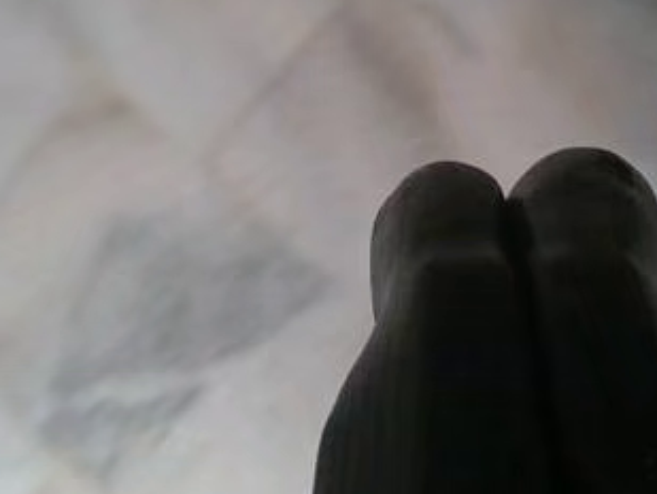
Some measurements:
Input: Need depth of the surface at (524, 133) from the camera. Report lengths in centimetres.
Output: 59.2 cm.
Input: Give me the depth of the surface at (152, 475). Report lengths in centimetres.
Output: 67.1 cm.
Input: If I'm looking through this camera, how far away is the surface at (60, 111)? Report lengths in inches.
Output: 27.1 in.
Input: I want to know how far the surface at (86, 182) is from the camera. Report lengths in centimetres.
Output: 67.7 cm.
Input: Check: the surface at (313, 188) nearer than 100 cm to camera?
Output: Yes.
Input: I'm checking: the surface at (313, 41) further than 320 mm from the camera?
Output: Yes.
